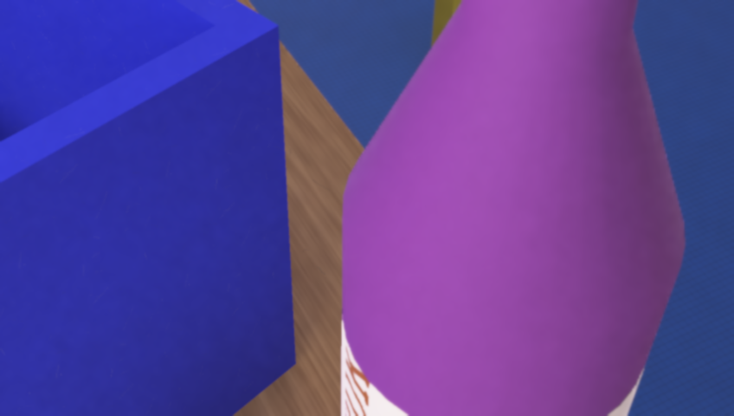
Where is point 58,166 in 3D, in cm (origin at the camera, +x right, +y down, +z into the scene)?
(-8.1, -1.1, 26.1)

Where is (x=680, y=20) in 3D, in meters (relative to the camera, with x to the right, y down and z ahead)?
(0.594, -0.355, 1.891)

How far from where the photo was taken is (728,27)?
1878 mm

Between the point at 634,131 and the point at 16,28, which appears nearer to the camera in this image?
the point at 634,131

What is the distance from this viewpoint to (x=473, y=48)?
0.597ft

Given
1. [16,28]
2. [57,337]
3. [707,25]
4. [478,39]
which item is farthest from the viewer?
[707,25]

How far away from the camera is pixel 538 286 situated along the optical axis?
7.56 inches

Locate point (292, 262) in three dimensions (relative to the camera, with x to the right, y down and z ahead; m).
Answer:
(-0.034, 0.025, 0.460)

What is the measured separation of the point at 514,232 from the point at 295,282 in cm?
27.1

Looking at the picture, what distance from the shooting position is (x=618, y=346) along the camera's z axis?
206 mm

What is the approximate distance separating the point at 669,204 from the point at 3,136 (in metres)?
0.38

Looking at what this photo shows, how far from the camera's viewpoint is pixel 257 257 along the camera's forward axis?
1.167 feet

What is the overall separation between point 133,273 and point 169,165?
38 millimetres

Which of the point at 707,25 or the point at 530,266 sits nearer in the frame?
the point at 530,266

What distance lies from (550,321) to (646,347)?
0.123ft

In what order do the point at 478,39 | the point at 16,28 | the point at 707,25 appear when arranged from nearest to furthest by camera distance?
the point at 478,39
the point at 16,28
the point at 707,25

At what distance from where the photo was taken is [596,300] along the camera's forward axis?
196mm

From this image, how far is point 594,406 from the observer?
0.22 m

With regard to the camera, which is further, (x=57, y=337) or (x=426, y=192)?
(x=57, y=337)

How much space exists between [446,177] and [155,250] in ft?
0.48

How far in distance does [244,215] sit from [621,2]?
18.9cm

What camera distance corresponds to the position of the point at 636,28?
187.0cm

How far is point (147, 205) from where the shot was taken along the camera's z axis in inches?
11.66
